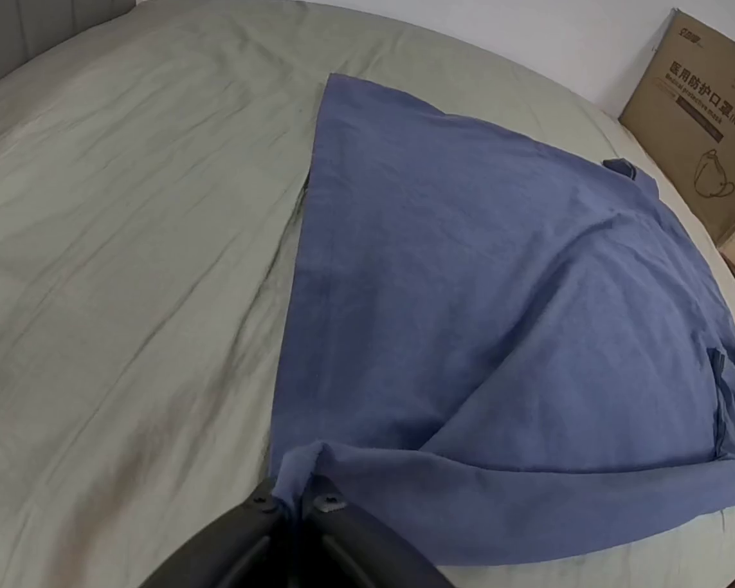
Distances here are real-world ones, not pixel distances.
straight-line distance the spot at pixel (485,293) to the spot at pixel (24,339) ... 27.4 centimeters
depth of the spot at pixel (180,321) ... 16.6 centimeters
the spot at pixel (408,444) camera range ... 15.9 centimeters
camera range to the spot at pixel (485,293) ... 23.2 centimeters
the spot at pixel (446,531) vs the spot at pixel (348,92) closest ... The spot at pixel (446,531)
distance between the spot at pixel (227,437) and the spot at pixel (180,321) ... 6.5 centimeters
